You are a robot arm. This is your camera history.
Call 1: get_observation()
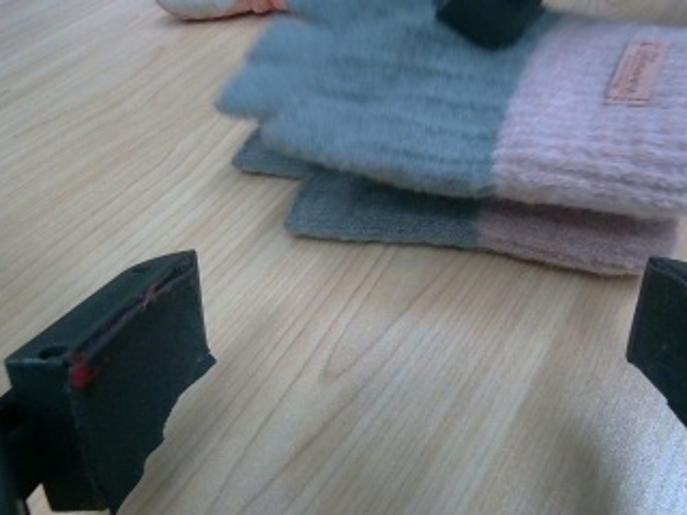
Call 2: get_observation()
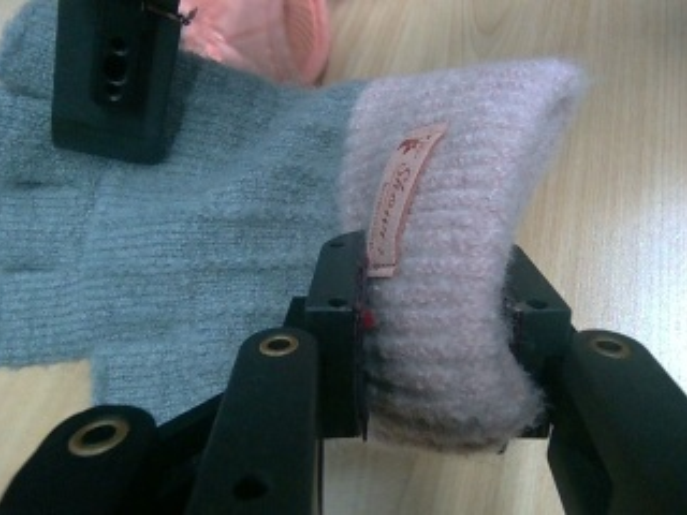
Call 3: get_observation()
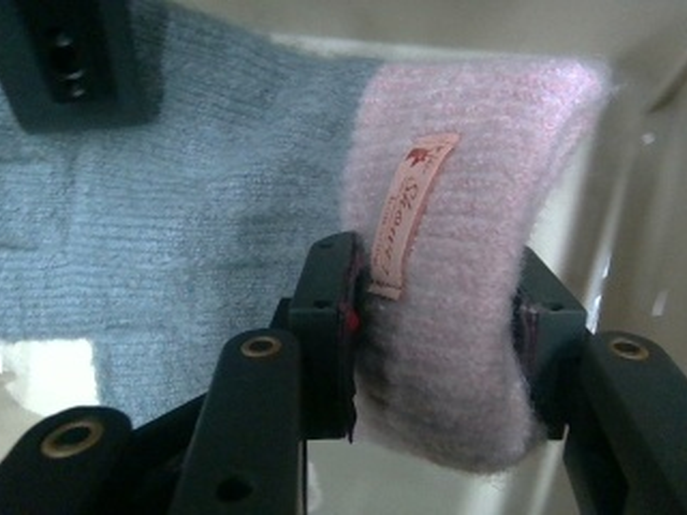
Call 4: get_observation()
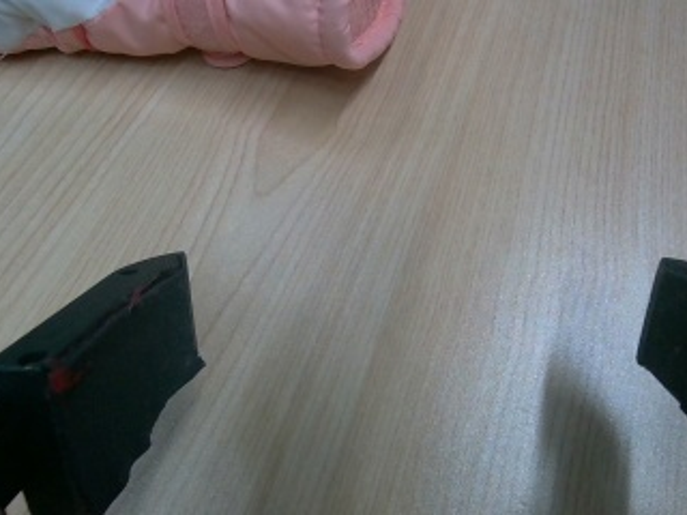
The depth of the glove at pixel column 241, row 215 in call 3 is 11.9 cm.
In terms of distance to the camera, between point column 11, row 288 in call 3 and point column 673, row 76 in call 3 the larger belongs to point column 673, row 76 in call 3.
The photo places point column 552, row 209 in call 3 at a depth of 14.6 cm.
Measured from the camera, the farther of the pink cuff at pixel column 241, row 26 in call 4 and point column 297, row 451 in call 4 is the pink cuff at pixel column 241, row 26 in call 4.
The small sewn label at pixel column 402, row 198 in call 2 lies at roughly 9.2 cm from the camera.
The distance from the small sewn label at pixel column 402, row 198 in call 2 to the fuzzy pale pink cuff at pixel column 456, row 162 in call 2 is 1.3 cm.
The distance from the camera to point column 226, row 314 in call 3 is 11.7 cm.
